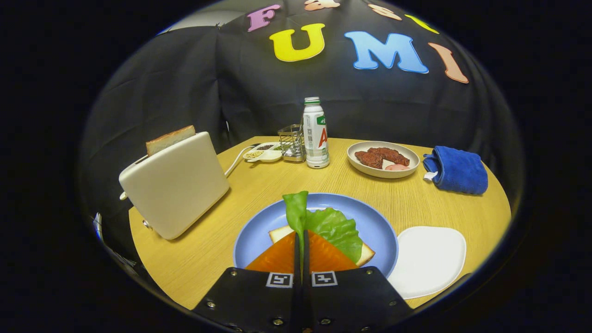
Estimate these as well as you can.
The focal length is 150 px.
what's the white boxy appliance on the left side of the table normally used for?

It's used for toasting slices of bread.

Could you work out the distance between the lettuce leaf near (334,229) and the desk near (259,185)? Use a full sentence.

The lettuce leaf near (334,229) and the desk near (259,185) sit about 251 millimetres from each other.

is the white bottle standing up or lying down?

The bottle is standing upright on the table.

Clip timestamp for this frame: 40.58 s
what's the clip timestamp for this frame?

40.58 s

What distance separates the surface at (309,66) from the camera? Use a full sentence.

The distance between the lens and the surface at (309,66) is 562 millimetres.

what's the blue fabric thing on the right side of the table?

It looks like a blue towel or cloth.

